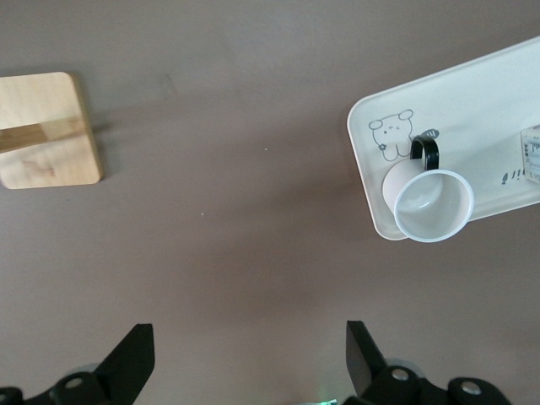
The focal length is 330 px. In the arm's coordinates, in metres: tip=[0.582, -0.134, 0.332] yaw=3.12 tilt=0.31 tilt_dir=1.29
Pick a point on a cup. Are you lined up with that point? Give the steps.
Cup: pixel (430, 200)
Spot straight below the gripper: (283, 161)
Offset right in the image ~ 0.215 m
Offset up in the image ~ -0.057 m
Image right, in the arm's axes = (cos(yaw), sin(yaw)) = (cos(3.12), sin(3.12)) = (-1.000, 0.022)
Image up, in the arm's axes = (-sin(yaw), cos(yaw)) = (-0.022, -1.000)
Move = offset right * image right + offset up * image up = 0.215 * (-1.000, 0.022) + (-0.057) * (-0.022, -1.000) = (-0.214, 0.062) m
Goal = tip + move = (0.582, -0.134) + (-0.214, 0.062) = (0.368, -0.072) m
Length of the move = sqrt((-0.214)**2 + 0.062**2) = 0.223 m
Lined up (within 0.02 m)? 0.223 >= 0.02, so no
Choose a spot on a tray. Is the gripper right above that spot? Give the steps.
Tray: pixel (475, 105)
Spot straight below the gripper: (283, 161)
Offset right in the image ~ 0.251 m
Offset up in the image ~ 0.075 m
Image right, in the arm's axes = (cos(yaw), sin(yaw)) = (cos(3.12), sin(3.12)) = (-1.000, 0.022)
Image up, in the arm's axes = (-sin(yaw), cos(yaw)) = (-0.022, -1.000)
Move = offset right * image right + offset up * image up = 0.251 * (-1.000, 0.022) + 0.075 * (-0.022, -1.000) = (-0.253, -0.069) m
Goal = tip + move = (0.582, -0.134) + (-0.253, -0.069) = (0.329, -0.203) m
Length of the move = sqrt((-0.253)**2 + (-0.069)**2) = 0.262 m
Lined up (within 0.02 m)? 0.262 >= 0.02, so no
